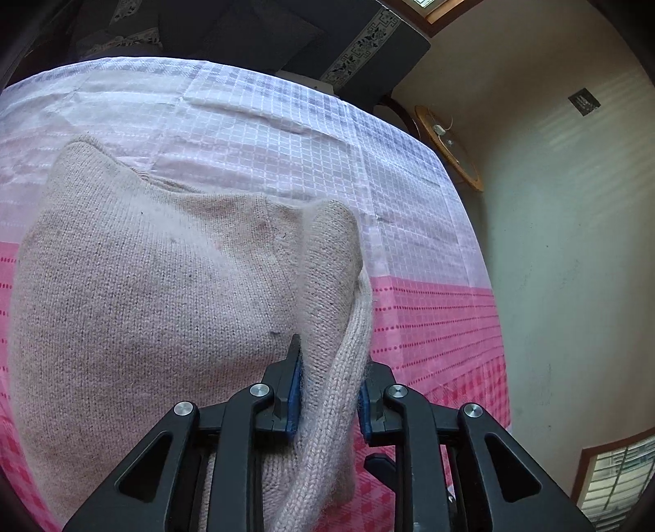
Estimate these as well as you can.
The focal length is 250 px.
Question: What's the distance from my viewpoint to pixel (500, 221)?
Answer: Pixel (500, 221) sits about 1164 mm away.

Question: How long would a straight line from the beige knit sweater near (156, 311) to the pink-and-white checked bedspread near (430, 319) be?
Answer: It's about 289 mm.

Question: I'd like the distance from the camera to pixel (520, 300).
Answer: Estimated at 1065 mm.

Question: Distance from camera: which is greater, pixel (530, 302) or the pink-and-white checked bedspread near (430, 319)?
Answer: Pixel (530, 302) sits farther back.

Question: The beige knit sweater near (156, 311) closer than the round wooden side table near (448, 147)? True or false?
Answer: True

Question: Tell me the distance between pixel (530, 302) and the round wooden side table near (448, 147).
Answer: About 896 mm, straight-line.

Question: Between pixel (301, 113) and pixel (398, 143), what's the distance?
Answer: Somewhere around 217 mm.

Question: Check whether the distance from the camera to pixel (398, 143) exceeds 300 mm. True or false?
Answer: True

